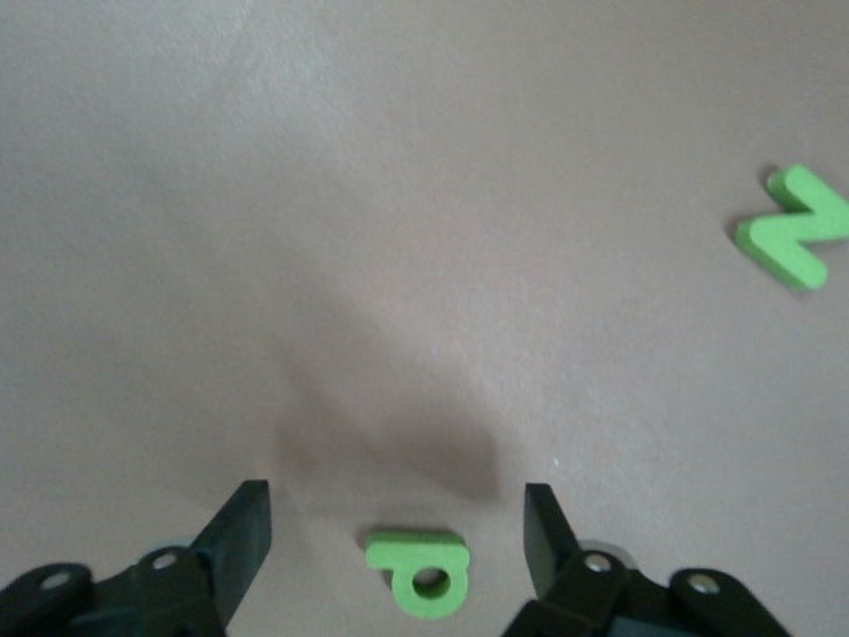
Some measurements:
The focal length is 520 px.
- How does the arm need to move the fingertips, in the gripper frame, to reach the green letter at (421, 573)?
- 0.008 meters right / 0.016 meters down / 0.005 meters back
